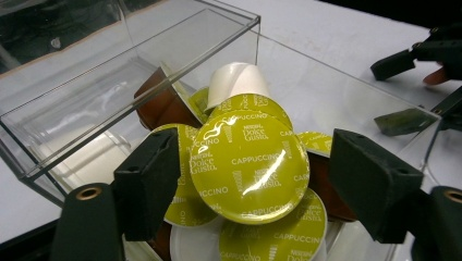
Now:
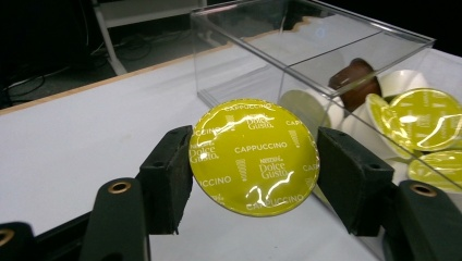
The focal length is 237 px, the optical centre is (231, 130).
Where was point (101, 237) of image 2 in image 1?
on the gripper
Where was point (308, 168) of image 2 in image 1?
moved
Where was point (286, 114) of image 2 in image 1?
moved
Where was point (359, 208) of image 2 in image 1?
on the gripper
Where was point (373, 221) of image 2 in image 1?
on the gripper
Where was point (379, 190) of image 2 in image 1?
on the gripper
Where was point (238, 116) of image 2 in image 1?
moved
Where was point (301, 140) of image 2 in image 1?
moved
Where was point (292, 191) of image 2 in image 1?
moved
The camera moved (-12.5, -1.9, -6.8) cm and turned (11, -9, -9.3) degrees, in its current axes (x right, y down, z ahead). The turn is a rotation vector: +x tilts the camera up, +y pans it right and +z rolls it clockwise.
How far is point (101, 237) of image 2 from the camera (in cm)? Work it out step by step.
In image 1: it moves with the camera, so can't triangulate
Depth by eye ~ 5.0 cm
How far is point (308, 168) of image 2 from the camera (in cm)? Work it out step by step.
In image 1: it moved, so can't triangulate
Depth by eye ~ 9.3 cm
